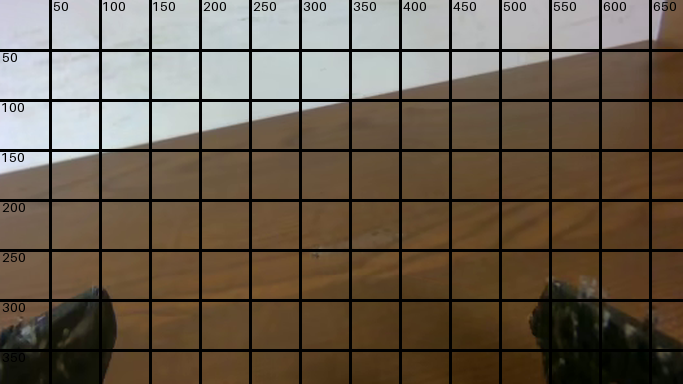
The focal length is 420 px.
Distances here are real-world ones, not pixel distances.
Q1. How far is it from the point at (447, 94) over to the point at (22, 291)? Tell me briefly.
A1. Best guess: 0.524 meters.

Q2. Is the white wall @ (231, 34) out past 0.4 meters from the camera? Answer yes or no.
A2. yes

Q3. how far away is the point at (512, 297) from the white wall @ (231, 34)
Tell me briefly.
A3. 0.456 meters

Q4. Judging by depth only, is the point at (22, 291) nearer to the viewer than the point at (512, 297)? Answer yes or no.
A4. no

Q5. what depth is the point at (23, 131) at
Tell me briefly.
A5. Depth: 0.567 meters.

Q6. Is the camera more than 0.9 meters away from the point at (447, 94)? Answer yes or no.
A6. no

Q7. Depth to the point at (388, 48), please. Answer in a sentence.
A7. That's 0.584 meters.

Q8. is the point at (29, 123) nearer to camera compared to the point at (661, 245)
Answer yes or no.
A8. no

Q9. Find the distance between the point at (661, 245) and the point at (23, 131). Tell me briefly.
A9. approx 0.736 meters

